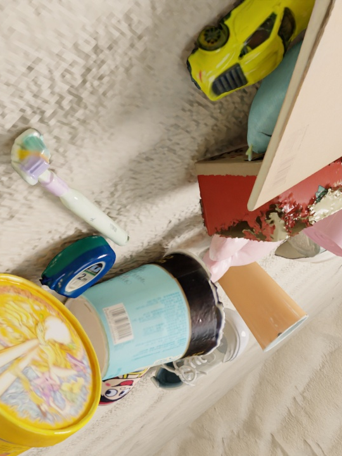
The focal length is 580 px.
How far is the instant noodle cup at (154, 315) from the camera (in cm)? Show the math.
Edge pixels: (89, 339), (216, 287)
Physical size ≈ 12.8 cm
Apparent size = √((216 - 89)² + (339 - 287)²) = 137 px
Depth = focal length · physical size / apparent size = 580 · 12.8 / 137 = 54.2 cm
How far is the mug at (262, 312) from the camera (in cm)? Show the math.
Edge pixels: (230, 267), (287, 335)
Physical size ≈ 12.2 cm
Apparent size = √((287 - 230)² + (335 - 267)²) = 89 px
Depth = focal length · physical size / apparent size = 580 · 12.2 / 89 = 79.5 cm
